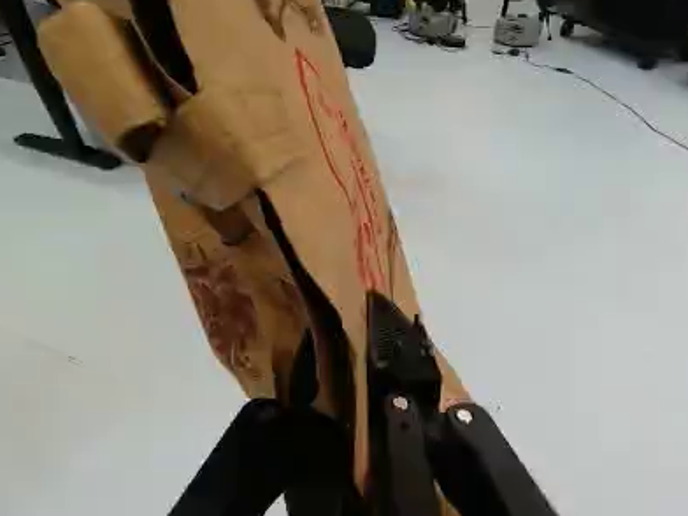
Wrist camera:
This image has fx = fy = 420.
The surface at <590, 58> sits 295.2 cm from the camera.
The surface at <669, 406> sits 103.6 cm from the camera.
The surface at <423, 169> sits 188.2 cm from the camera.
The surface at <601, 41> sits 326.7 cm from the camera.
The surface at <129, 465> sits 99.8 cm from the camera.
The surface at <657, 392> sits 106.4 cm from the camera.
